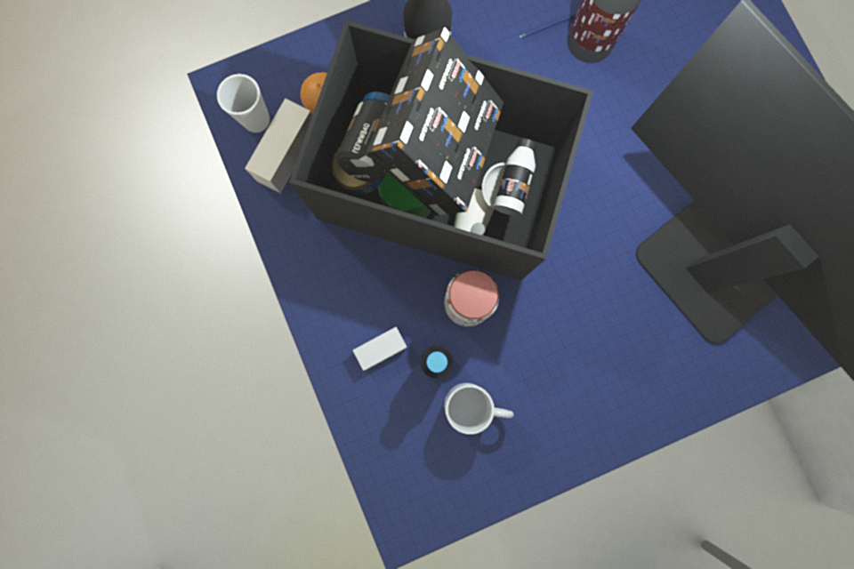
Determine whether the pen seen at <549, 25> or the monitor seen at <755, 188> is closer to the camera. monitor
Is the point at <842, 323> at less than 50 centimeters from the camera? no
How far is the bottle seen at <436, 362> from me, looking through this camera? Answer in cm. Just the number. 88.1
